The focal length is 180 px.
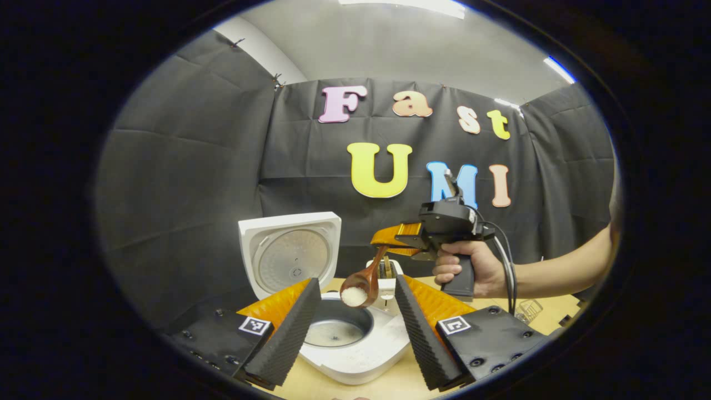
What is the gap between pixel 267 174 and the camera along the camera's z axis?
893 mm

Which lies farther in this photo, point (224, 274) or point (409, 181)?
point (409, 181)

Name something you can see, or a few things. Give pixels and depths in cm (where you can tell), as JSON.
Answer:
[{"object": "worktop", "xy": [389, 383]}, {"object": "spoon", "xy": [361, 283]}, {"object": "pot", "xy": [336, 328], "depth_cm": 39.8}]

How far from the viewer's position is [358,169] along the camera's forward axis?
0.897 meters

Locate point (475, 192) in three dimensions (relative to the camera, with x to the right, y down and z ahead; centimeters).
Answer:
(70.6, -6.4, 87.8)

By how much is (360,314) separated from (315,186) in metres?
0.704

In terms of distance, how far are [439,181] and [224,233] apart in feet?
3.689

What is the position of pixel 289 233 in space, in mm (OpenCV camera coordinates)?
(-140, 75, 345)

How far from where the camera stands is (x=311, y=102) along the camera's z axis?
0.909 m

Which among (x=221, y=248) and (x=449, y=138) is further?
(x=449, y=138)

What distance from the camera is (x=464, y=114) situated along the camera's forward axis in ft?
2.858

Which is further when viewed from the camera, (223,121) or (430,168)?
(430,168)

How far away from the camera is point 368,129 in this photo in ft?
2.966

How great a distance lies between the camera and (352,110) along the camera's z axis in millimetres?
909

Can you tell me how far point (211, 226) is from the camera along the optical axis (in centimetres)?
56.6

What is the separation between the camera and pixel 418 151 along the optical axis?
2.946ft

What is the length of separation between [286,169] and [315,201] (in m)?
0.260

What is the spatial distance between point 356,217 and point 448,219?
2.339 ft
